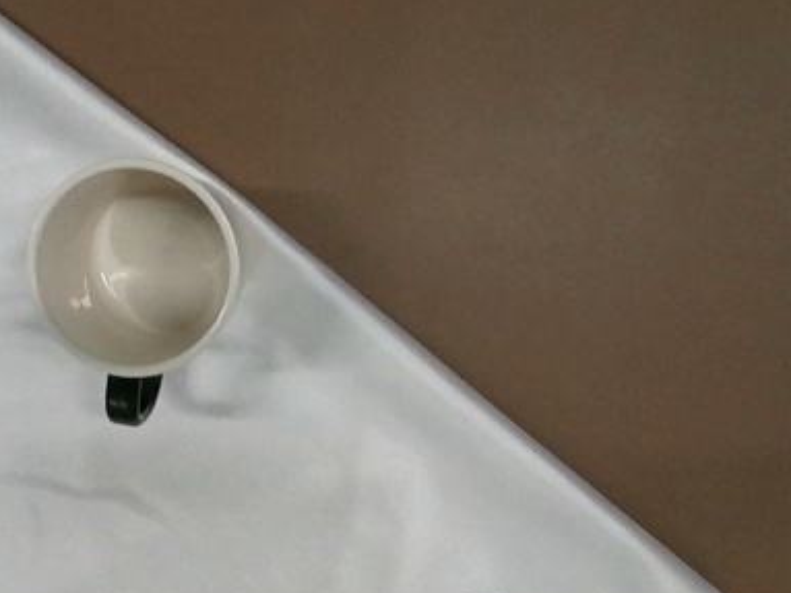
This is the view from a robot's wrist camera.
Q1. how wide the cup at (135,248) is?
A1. The real-world width of the cup at (135,248) is close to 8.7 centimetres.

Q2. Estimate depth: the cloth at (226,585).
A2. Measured from the camera, the cloth at (226,585) is 38.1 centimetres away.

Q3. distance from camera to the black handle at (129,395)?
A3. Looking through the camera, the black handle at (129,395) is about 35.7 centimetres away.

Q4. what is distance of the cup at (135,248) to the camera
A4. The distance from the camera to the cup at (135,248) is 36.2 centimetres.

